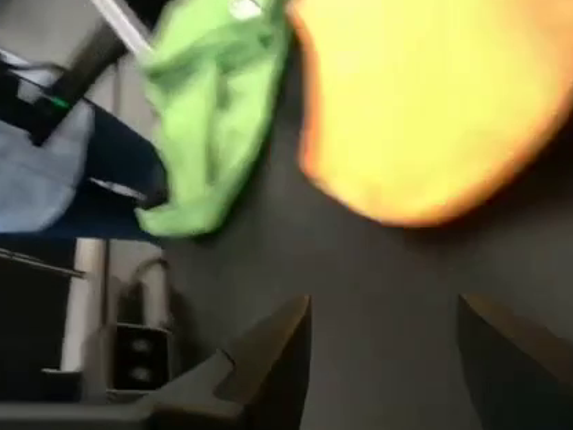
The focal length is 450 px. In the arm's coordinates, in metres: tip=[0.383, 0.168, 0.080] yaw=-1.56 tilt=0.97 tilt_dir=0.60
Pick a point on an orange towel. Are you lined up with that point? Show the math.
Orange towel: pixel (400, 149)
Going straight down, the gripper lands at: (509, 350)
Error right in the image ≈ -0.021 m
Error up in the image ≈ 0.080 m
Image right, in the arm's axes = (cos(yaw), sin(yaw)) = (cos(-1.56), sin(-1.56)) = (0.011, -1.000)
Image up, in the arm's axes = (-sin(yaw), cos(yaw)) = (1.000, 0.011)
Move = error right × image right + error up × image up = -0.021 × (0.011, -1.000) + 0.080 × (1.000, 0.011) = (0.080, 0.022) m
Target = tip + move = (0.383, 0.168) + (0.080, 0.022) = (0.463, 0.190) m
Length of the move = √(0.080² + 0.022²) = 0.083 m
Lined up (within 0.02 m)? 0.083 ≥ 0.02, so no
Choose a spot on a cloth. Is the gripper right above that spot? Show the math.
Cloth: pixel (214, 65)
Going straight down, the gripper lands at: (509, 350)
Error right in the image ≈ -0.180 m
Error up in the image ≈ 0.222 m
Image right, in the arm's axes = (cos(yaw), sin(yaw)) = (cos(-1.56), sin(-1.56)) = (0.011, -1.000)
Image up, in the arm's axes = (-sin(yaw), cos(yaw)) = (1.000, 0.011)
Move = error right × image right + error up × image up = -0.180 × (0.011, -1.000) + 0.222 × (1.000, 0.011) = (0.220, 0.182) m
Target = tip + move = (0.383, 0.168) + (0.220, 0.182) = (0.603, 0.350) m
Length of the move = √(0.220² + 0.182²) = 0.286 m
Lined up (within 0.02 m)? 0.286 ≥ 0.02, so no
